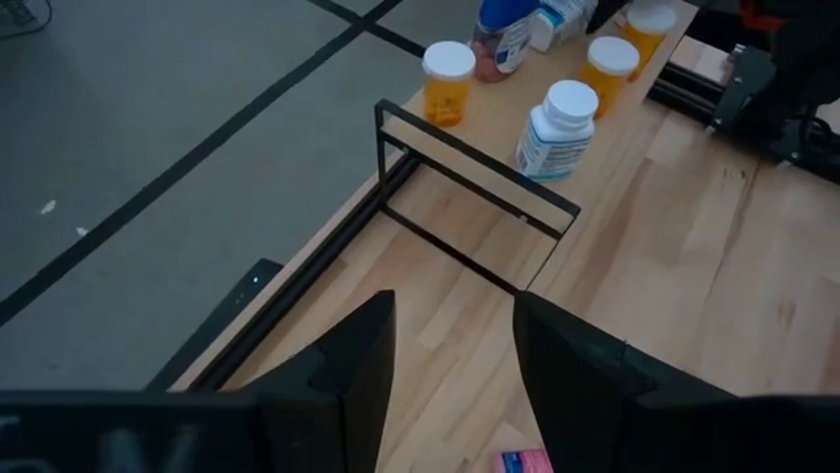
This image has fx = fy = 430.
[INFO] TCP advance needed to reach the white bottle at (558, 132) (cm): 25
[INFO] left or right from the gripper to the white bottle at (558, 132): right
